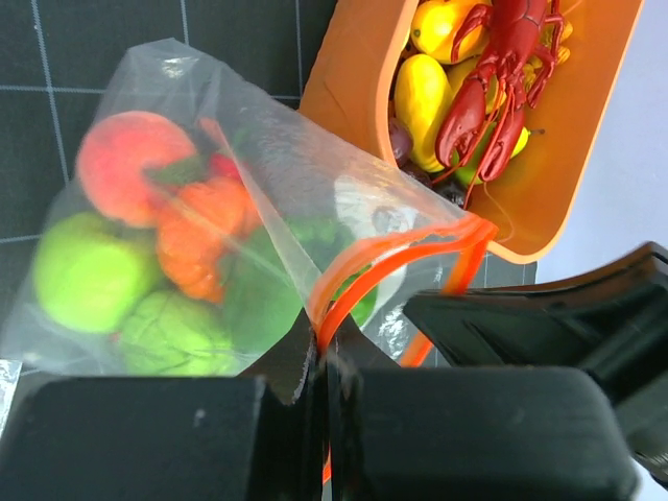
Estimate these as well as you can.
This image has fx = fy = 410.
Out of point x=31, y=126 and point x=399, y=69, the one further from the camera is point x=399, y=69.
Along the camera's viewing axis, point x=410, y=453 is 3.0 centimetres out.
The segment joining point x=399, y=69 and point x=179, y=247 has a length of 29.4 centimetres.
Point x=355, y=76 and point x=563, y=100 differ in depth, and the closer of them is point x=355, y=76.
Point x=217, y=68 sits 35.8 centimetres from the camera.
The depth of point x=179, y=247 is 29.5 centimetres.
